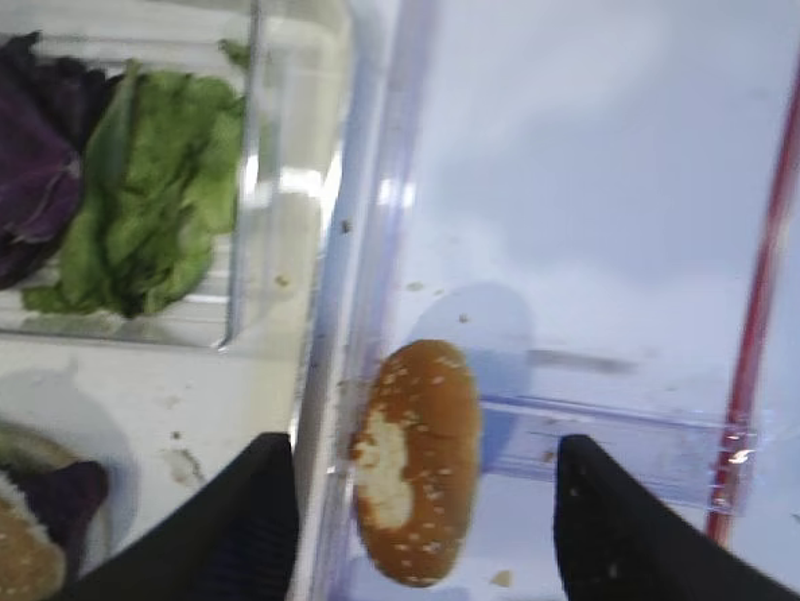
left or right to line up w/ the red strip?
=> Easy: right.
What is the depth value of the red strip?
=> That's 29.3 centimeters.
